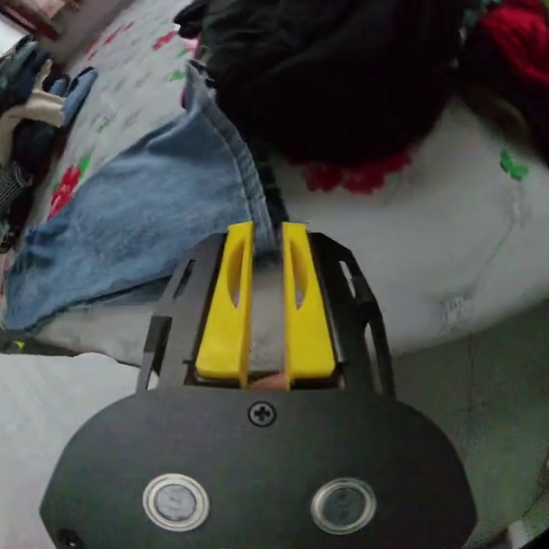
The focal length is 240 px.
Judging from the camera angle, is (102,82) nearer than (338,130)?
No

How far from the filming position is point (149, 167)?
30.4 centimetres

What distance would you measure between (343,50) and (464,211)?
18.5cm

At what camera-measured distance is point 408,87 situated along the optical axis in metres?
0.151

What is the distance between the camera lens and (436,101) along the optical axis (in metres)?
0.164

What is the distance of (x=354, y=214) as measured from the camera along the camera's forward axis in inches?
8.71

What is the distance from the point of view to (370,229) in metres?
0.215

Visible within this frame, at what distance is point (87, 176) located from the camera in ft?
1.354

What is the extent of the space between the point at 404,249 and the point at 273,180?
15.5 centimetres

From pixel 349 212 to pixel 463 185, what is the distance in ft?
0.410

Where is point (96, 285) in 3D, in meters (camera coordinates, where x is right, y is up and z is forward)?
(-0.299, -0.030, 0.336)

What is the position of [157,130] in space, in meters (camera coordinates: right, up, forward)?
(-0.189, 0.225, 0.305)

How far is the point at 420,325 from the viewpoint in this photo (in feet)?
0.643

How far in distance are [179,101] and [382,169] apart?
0.366 metres

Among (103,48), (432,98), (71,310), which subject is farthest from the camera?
(103,48)

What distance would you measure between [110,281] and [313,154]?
344 millimetres

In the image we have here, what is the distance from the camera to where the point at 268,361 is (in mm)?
240

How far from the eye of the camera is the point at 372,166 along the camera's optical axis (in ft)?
0.712

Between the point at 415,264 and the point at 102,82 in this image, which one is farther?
the point at 102,82

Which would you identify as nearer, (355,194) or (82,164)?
(355,194)

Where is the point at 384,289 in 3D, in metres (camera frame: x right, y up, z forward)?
(0.100, -0.016, 0.208)

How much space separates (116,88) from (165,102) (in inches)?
12.52

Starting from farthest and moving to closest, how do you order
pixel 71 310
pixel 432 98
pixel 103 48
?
pixel 103 48 > pixel 71 310 > pixel 432 98
